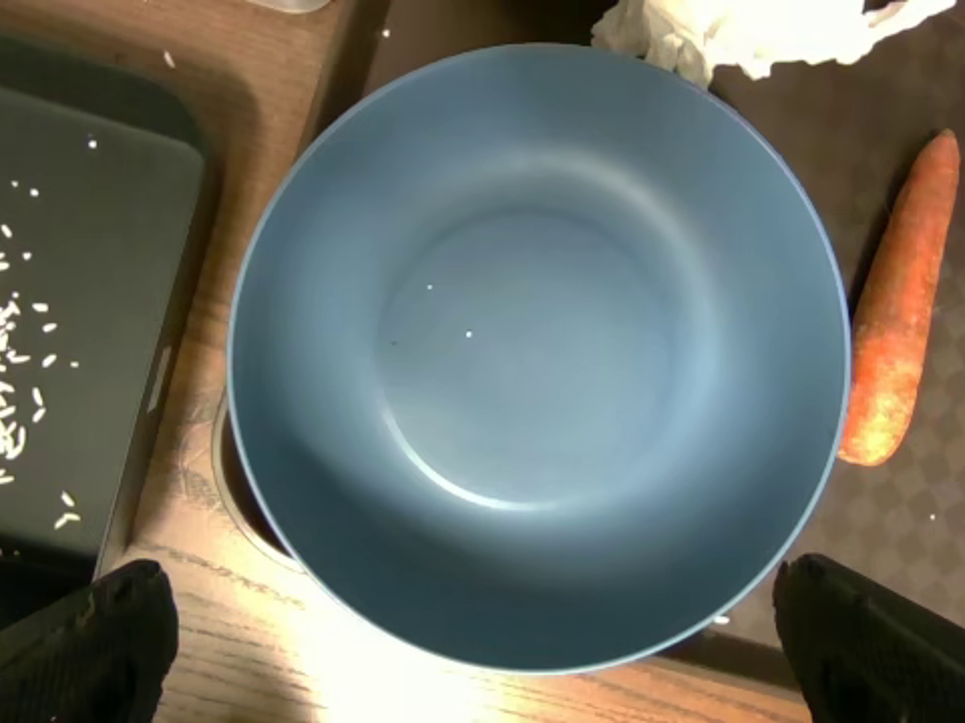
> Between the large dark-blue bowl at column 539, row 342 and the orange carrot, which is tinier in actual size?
the orange carrot
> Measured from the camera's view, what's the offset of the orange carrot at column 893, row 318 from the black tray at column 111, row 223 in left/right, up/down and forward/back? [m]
right: 0.289 meters; down: 0.034 meters; forward: 0.007 meters
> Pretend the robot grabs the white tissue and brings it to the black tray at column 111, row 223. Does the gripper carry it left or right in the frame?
left
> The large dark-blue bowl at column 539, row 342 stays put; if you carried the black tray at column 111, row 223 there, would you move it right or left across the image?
right
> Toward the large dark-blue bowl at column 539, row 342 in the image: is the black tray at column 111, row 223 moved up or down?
down
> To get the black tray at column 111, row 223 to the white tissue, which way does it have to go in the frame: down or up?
up
